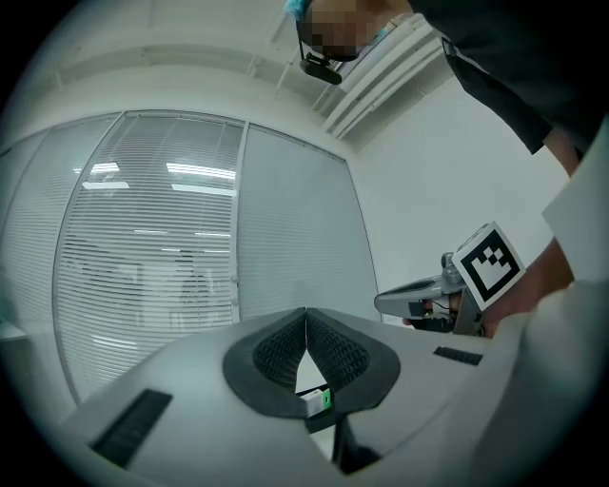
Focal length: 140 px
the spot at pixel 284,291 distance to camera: 74 cm.
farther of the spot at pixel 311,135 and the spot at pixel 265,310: The spot at pixel 311,135.
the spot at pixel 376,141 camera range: 124 cm.
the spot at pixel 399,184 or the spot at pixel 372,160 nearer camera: The spot at pixel 399,184.
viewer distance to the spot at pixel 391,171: 112 cm.
